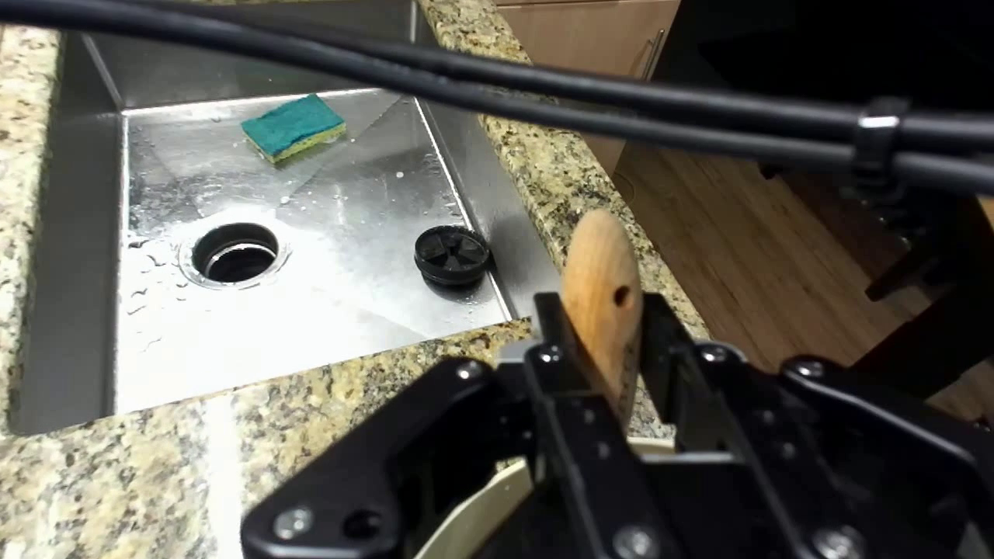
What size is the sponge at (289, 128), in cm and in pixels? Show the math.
True size: about 11.3 cm
Opposite edges: (255, 144), (332, 110)
Apparent size = sqrt((332 - 255)^2 + (144 - 110)^2) = 84 px
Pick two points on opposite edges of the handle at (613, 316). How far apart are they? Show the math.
True size: about 2.0 cm
Opposite edges: (566, 313), (640, 318)
Apparent size = sqrt((640 - 566)^2 + (318 - 313)^2) = 74 px
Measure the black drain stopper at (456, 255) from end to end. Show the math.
True size: about 8.4 cm
Opposite edges: (415, 255), (489, 255)
Apparent size = 489 - 415 = 74 px
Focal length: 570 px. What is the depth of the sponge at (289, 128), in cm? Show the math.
Depth = focal length * true size / apparent size = 570 * 11.3 / 84 = 76.7 cm
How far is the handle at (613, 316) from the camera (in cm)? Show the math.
Depth = focal length * true size / apparent size = 570 * 2.0 / 74 = 15.4 cm
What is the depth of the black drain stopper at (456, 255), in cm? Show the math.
Depth = focal length * true size / apparent size = 570 * 8.4 / 74 = 64.7 cm
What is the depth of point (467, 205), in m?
0.71
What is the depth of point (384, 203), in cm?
71.2
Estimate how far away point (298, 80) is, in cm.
78.5
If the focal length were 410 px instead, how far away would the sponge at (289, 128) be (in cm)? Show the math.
Depth = focal length * true size / apparent size = 410 * 11.3 / 84 = 55.2 cm
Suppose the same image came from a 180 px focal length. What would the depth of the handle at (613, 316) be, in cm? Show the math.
Depth = focal length * true size / apparent size = 180 * 2.0 / 74 = 4.9 cm
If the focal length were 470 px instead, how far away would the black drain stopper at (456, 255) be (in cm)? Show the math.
Depth = focal length * true size / apparent size = 470 * 8.4 / 74 = 53.4 cm
